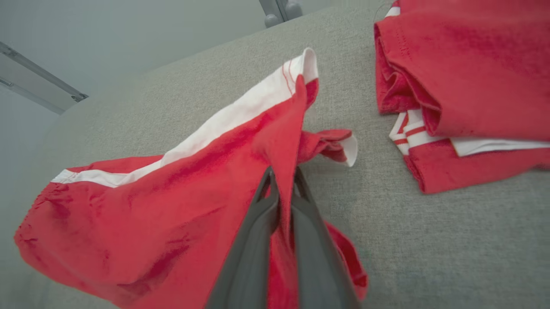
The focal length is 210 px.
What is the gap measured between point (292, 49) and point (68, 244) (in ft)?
0.98

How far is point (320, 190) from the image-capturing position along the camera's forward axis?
15.7 cm

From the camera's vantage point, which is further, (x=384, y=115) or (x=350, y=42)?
(x=350, y=42)

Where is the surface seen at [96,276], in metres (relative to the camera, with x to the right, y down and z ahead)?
(-0.149, 0.103, 0.168)

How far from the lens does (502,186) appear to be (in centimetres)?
11.9

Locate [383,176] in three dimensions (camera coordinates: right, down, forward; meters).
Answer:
(0.074, 0.016, 0.145)

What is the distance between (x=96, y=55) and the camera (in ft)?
2.38

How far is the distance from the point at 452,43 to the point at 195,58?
0.31m

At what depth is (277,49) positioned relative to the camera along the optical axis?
0.25 meters

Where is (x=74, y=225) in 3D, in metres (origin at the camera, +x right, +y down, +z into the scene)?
(-0.193, 0.070, 0.195)

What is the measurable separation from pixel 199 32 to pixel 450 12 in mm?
641

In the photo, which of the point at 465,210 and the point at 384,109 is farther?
the point at 384,109

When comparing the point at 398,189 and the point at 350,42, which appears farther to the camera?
the point at 350,42

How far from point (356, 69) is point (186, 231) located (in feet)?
0.65

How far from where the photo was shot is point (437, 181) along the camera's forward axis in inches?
4.89

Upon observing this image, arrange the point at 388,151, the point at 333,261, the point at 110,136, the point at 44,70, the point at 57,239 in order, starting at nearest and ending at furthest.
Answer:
the point at 333,261
the point at 388,151
the point at 57,239
the point at 110,136
the point at 44,70

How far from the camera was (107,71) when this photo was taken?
2.606 ft

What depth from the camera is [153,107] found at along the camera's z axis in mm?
293

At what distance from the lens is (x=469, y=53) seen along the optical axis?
0.14 meters

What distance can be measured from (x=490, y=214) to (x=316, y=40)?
214 millimetres

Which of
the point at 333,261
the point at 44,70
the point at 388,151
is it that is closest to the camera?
the point at 333,261

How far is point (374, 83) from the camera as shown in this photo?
17.8 centimetres
